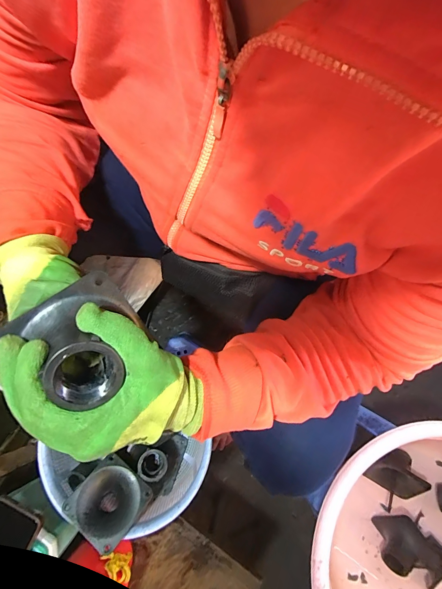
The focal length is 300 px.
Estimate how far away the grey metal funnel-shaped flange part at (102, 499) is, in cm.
44.4
